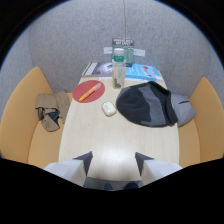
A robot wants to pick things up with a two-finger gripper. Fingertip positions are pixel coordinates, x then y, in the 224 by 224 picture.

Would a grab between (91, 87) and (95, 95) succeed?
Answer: Yes

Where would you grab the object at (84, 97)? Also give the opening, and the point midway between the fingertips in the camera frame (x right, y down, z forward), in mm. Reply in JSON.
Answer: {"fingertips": [[86, 91], [95, 95]], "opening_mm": 57, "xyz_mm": [-104, -94, 411]}

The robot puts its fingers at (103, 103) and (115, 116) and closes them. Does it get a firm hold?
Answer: Yes

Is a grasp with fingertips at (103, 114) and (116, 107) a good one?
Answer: No

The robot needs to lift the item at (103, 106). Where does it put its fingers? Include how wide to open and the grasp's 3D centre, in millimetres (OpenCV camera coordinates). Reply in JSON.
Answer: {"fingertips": [[99, 106], [117, 116]], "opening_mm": 88, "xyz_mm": [-17, -7, 347]}

